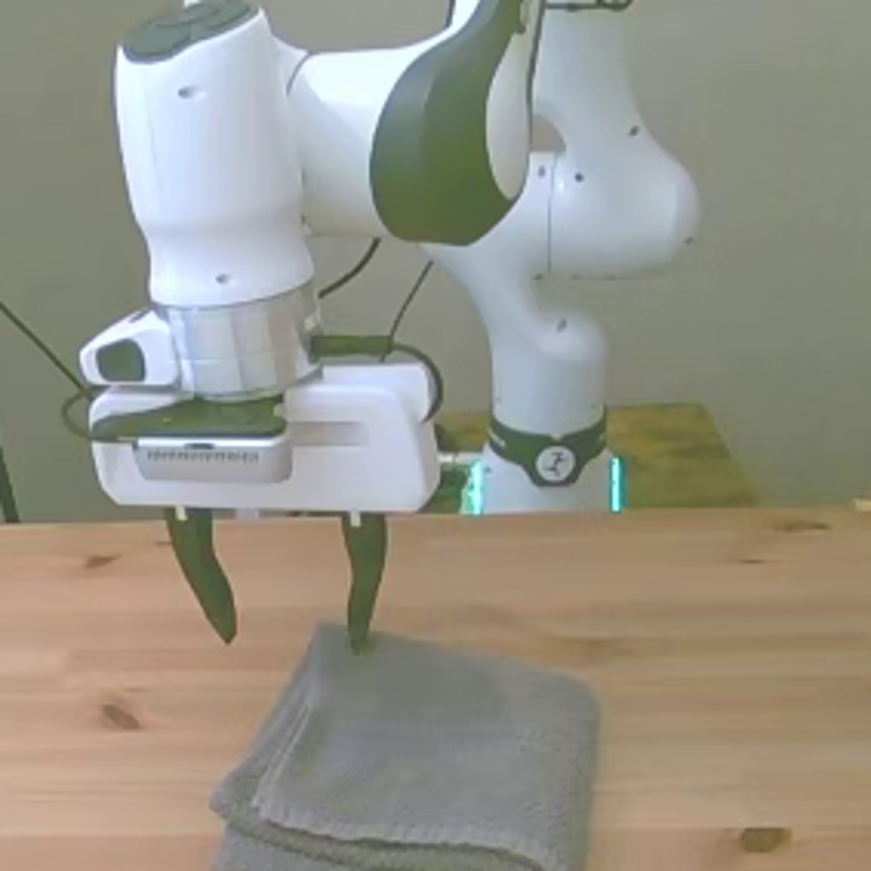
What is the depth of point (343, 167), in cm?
62.0
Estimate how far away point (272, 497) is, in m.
0.684
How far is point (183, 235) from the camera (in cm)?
59.0
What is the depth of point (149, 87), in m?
0.560
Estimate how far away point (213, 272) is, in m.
0.598
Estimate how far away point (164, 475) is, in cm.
69.7
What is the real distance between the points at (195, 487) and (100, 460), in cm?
5.9
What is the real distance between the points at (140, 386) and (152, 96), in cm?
15.5
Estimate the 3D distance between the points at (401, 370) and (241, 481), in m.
0.114
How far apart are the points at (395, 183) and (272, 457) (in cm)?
15.8
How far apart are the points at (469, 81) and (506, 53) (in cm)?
4.0
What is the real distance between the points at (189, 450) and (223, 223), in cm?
14.2
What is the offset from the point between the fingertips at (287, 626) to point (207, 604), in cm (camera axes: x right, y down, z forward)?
-4.9, -1.3, -0.5
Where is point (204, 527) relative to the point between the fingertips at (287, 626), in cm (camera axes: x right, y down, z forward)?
-4.7, -5.9, -3.1
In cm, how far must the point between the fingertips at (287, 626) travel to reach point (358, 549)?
8.6
